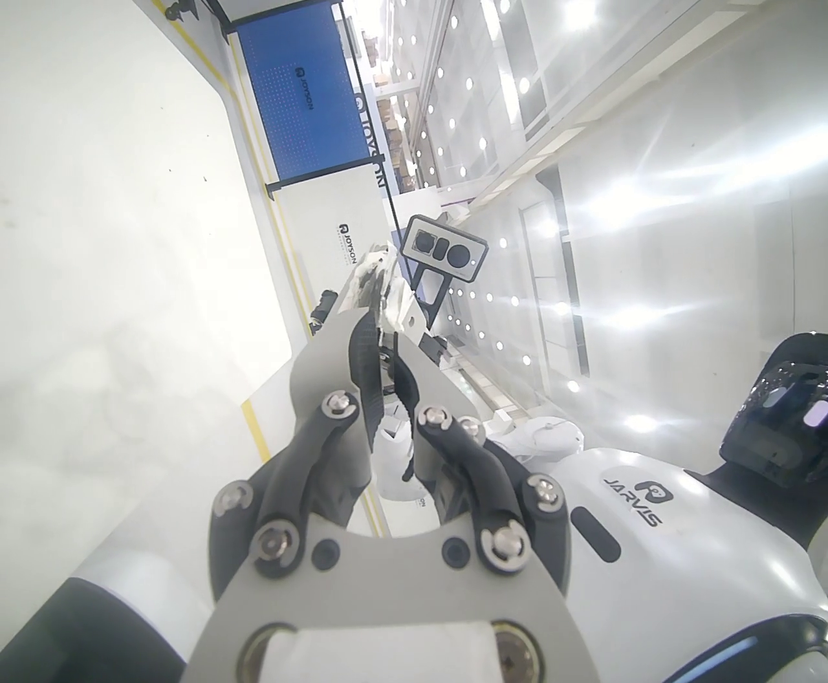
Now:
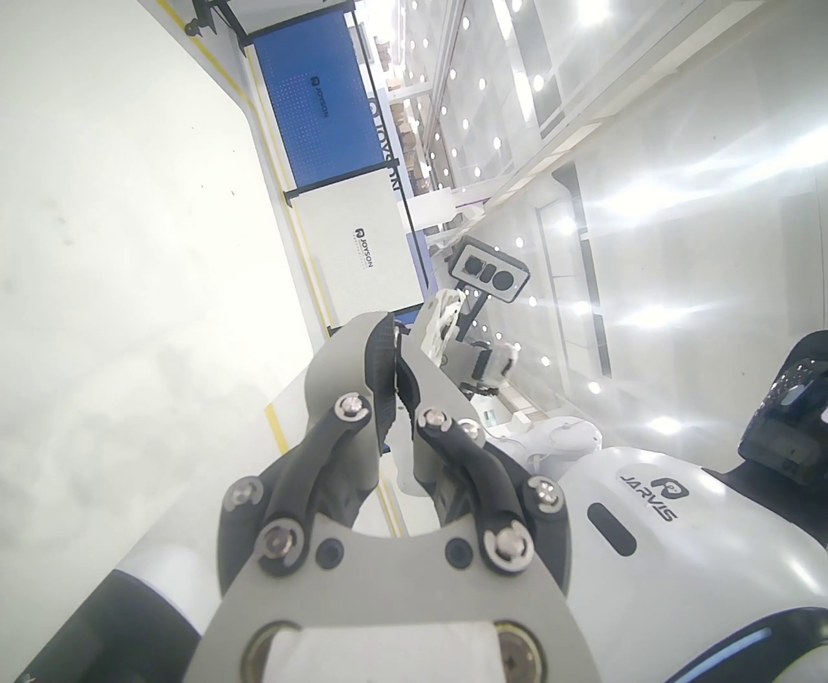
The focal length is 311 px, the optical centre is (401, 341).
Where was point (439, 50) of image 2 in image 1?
[427, 48]
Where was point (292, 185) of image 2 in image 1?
[275, 177]
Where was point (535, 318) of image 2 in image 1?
[517, 318]
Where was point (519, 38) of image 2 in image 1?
[506, 40]
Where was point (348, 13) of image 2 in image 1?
[335, 5]
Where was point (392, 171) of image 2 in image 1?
[377, 167]
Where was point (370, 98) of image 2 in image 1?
[356, 93]
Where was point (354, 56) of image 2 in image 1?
[341, 50]
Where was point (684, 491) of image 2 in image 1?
[668, 495]
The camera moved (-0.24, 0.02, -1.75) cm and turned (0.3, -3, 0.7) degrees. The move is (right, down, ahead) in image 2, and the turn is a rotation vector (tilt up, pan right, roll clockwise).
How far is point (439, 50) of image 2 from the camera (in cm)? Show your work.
Same point in image 1: (427, 48)
Lens distortion: too large to triangulate
Depth by eye ≈ 490.3 cm
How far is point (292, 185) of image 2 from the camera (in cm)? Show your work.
Same point in image 1: (275, 177)
Lens distortion: small
Corrected for the turn = (275, 177) rotated by (-0.3, 3, -0.7) degrees = (292, 184)
Shift in y = 184 - 185 = -1 px, too small to triangulate
Depth by eye ≈ 301.5 cm
